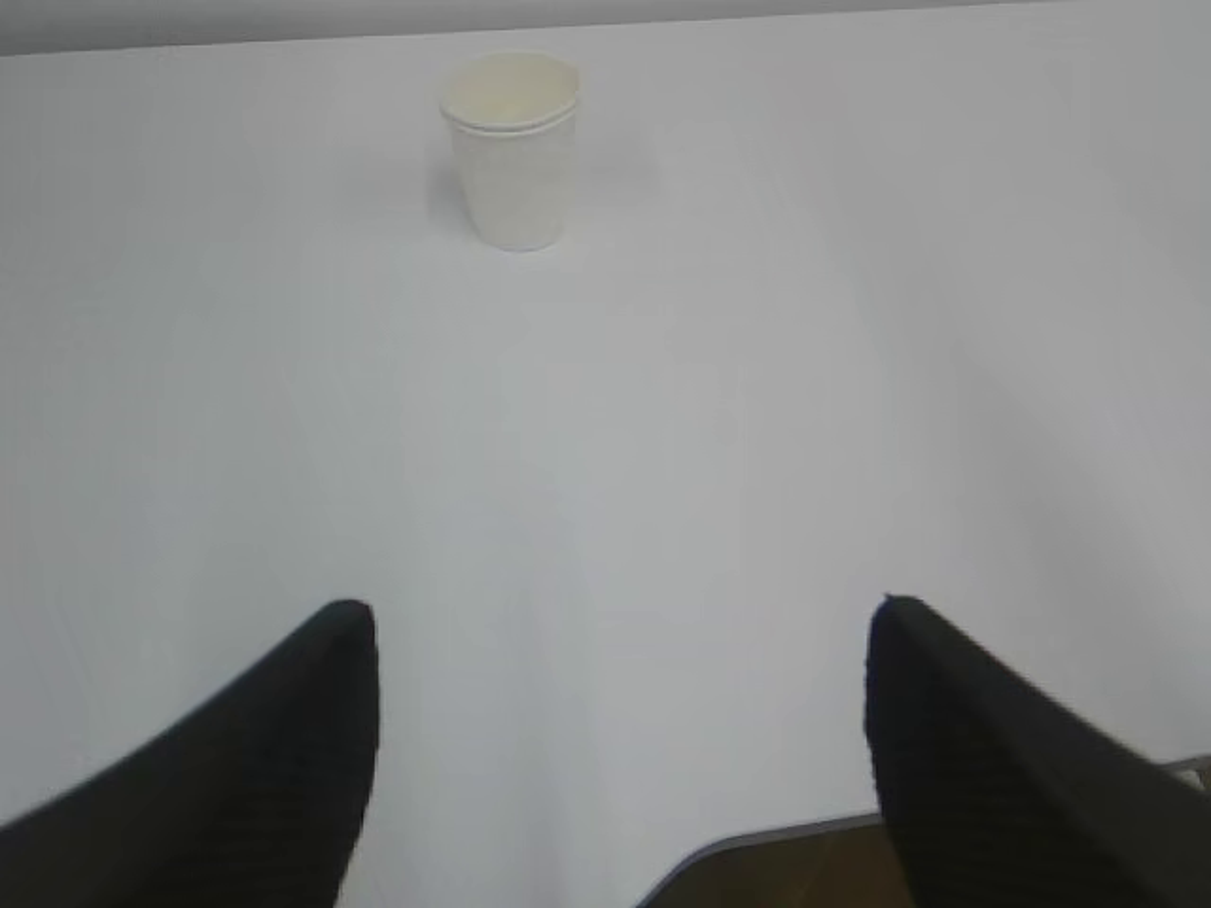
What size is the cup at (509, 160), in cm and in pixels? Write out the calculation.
True span ≈ 10.3 cm
Edges: (509, 53), (509, 250)
Span in the image = 250 - 53 = 197 px
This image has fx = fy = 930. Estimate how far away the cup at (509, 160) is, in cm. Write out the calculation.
Depth = focal length × true span / span in the image = 930 × 10.3 / 197 = 48.6 cm
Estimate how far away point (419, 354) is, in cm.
47.0
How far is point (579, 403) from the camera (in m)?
0.45
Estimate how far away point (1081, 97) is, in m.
0.63
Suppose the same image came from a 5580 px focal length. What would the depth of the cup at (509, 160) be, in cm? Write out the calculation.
Depth = focal length × true span / span in the image = 5580 × 10.3 / 197 = 291.7 cm
